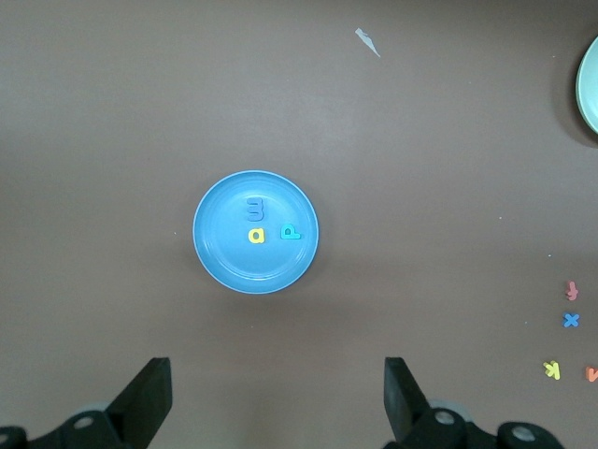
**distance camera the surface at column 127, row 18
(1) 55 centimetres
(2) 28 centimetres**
(1) 55 centimetres

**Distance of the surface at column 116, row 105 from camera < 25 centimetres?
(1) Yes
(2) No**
(2) No

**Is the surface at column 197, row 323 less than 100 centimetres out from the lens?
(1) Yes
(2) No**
(1) Yes

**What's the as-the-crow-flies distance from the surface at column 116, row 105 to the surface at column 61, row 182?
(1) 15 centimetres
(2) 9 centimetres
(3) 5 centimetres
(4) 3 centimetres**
(1) 15 centimetres

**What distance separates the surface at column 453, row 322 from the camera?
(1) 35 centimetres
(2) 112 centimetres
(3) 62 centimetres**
(3) 62 centimetres

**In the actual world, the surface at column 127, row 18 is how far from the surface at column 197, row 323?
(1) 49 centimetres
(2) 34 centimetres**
(1) 49 centimetres

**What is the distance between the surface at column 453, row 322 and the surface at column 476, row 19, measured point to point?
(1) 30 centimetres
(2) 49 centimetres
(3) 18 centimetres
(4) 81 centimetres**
(2) 49 centimetres

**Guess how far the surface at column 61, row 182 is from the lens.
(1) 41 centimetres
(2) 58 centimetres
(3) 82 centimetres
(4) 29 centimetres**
(2) 58 centimetres

